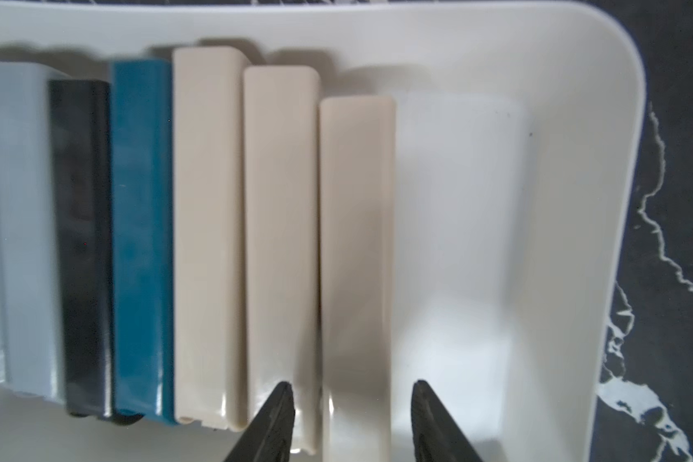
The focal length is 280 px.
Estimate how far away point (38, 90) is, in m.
0.108
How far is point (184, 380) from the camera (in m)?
0.106
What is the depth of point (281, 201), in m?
0.097
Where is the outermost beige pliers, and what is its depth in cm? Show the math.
Position in the image: (357, 243)
Edge pixels: (320, 288), (390, 288)
Apparent span = 390 − 320 = 70 px
Real span ≈ 2.4 cm
Distance from the camera = focal length × real span / apparent span = 280 × 2.4 / 70 = 9.6 cm
